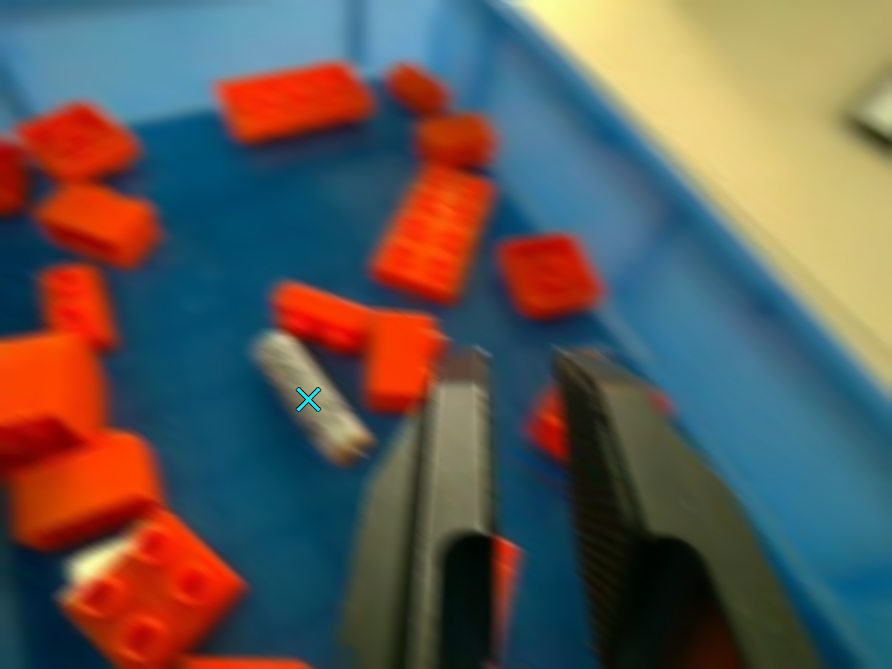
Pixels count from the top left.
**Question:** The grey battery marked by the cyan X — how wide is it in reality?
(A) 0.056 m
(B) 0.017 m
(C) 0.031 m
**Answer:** B

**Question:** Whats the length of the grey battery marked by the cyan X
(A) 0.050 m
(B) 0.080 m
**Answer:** A

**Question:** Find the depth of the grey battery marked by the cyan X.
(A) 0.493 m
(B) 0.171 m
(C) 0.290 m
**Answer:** B

